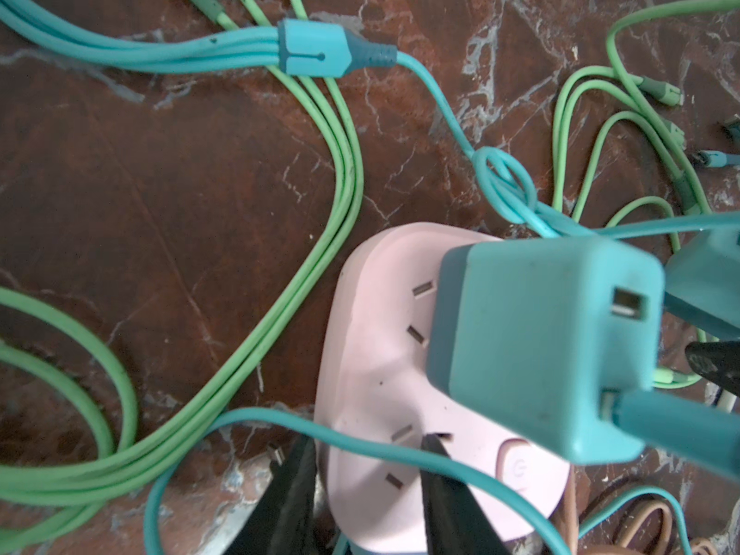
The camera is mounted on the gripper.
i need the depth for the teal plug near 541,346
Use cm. 6.1 cm
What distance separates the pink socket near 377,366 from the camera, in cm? 9.3 cm
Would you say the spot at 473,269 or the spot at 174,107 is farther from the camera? the spot at 174,107
